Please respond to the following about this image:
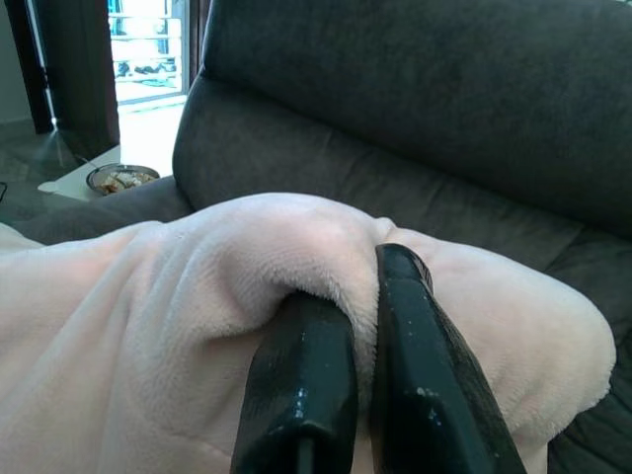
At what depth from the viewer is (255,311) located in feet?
0.226

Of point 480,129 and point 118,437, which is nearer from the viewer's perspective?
point 118,437

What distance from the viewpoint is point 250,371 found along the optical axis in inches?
2.38

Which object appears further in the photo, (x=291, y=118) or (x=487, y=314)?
(x=291, y=118)

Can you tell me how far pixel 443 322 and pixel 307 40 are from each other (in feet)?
1.539

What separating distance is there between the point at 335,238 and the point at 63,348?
68 millimetres

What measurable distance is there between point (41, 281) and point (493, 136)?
41.1cm

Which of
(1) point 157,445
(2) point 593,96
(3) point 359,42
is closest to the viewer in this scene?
(1) point 157,445

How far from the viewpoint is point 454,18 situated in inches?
15.92

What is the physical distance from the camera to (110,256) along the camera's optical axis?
4.52 inches

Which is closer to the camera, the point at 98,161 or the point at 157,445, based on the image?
the point at 157,445

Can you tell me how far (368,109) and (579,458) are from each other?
46.0 cm

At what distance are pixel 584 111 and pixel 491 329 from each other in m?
0.383

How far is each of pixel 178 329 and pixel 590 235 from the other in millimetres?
470

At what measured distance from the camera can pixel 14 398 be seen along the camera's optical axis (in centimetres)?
8.9

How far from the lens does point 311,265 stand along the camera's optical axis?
0.067 meters

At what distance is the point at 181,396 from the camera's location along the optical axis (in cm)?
7.4

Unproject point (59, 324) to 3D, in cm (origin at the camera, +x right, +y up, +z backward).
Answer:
(-6.5, -2.3, -10.0)

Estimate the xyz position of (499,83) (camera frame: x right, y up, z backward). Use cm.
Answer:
(18.0, 14.7, -39.3)

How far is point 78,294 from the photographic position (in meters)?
0.104

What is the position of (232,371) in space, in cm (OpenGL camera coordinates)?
(-1.5, -2.5, -7.3)

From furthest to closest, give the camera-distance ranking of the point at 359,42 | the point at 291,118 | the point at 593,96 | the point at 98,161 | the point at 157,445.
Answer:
the point at 98,161, the point at 291,118, the point at 359,42, the point at 593,96, the point at 157,445

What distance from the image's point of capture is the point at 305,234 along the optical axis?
2.84 inches
